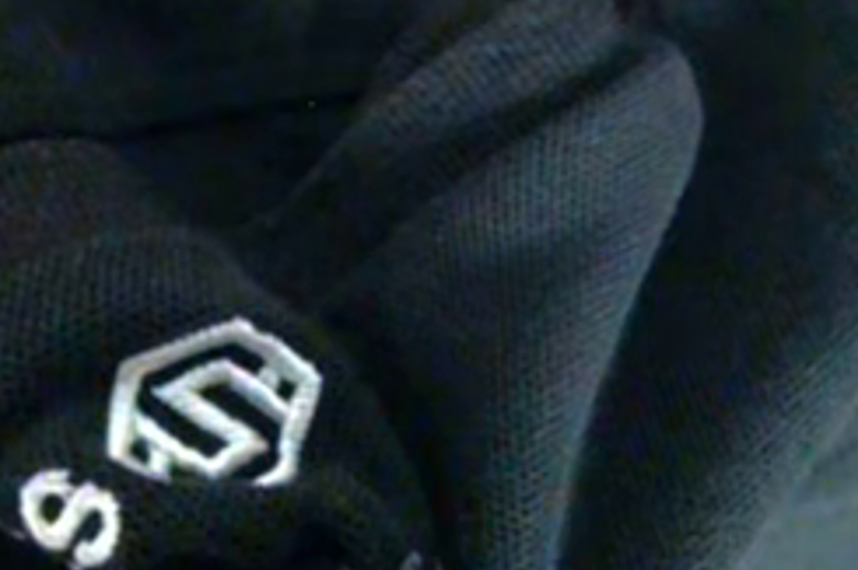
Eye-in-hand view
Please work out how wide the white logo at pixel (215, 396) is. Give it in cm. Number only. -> 1.6
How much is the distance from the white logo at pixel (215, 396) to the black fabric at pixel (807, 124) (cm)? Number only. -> 8.0
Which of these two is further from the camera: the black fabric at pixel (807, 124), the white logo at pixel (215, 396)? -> black fabric
